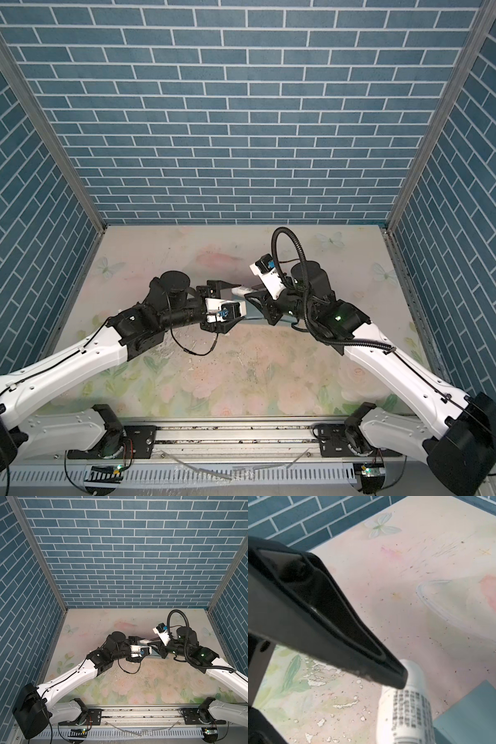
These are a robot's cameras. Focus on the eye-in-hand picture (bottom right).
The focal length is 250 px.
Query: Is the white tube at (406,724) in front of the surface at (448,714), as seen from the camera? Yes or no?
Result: Yes.
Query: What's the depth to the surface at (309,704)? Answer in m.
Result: 0.408 m.
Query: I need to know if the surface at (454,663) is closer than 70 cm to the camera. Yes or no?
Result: Yes.
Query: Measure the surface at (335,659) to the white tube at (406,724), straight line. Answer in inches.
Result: 1.4 in.
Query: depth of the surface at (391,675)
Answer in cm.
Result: 10.0 cm.
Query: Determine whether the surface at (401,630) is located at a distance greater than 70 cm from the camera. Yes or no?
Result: No.
